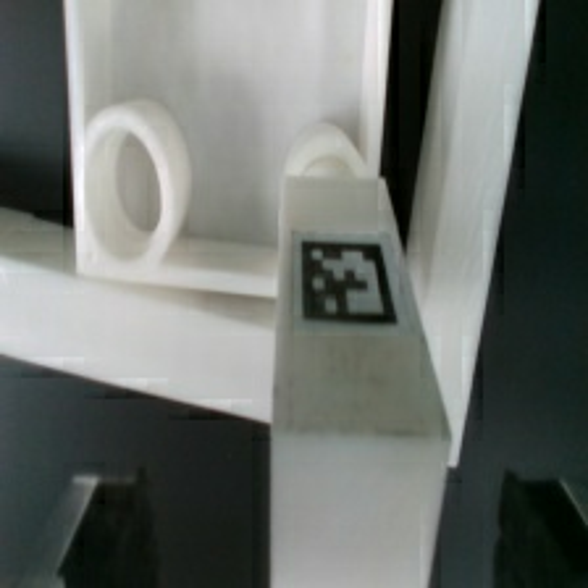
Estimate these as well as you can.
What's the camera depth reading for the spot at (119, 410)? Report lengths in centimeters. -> 18.2 centimeters
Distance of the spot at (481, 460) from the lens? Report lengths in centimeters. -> 18.9 centimeters
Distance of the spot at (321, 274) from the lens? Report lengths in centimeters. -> 9.7 centimeters
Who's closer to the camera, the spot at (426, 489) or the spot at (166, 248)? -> The spot at (426, 489)
